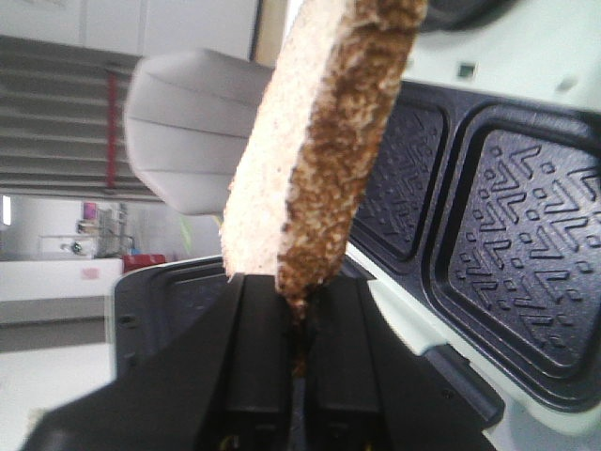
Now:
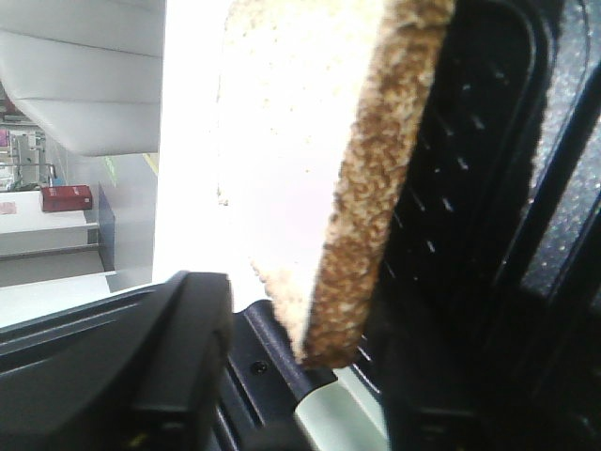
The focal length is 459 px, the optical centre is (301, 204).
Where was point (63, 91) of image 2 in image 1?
[174, 165]
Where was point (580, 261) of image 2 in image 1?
[460, 192]
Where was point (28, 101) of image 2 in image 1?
[147, 172]
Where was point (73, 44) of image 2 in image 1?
[184, 129]
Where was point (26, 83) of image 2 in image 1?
[147, 158]
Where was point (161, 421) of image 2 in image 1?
on the gripper
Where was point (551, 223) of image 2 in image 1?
[452, 181]
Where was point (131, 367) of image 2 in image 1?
on the gripper
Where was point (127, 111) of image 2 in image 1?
[220, 180]
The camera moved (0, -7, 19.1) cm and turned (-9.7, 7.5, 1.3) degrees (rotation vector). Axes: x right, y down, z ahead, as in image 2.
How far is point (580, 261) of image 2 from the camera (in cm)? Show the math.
Same point in image 1: (460, 192)
Lens distortion: small
Corrected for the turn = (460, 192) rotated by (9.7, -7.5, -1.3) degrees = (396, 112)
Disparity in x = 396 - 580 = -184 px
Pixels from centre = 396 - 301 = 95 px
Depth = (focal length × move right - pixels from centre × move ahead) / disparity = (459 × 0 - 95 × 19.1) / (-184) = (0 - 1814.5) / (-184) = -1814.5 / (-184) = 9.9 cm
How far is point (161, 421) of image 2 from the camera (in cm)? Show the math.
Same point in image 1: it moves with the camera, so can't triangulate
Estimated depth ≈ 7.4 cm
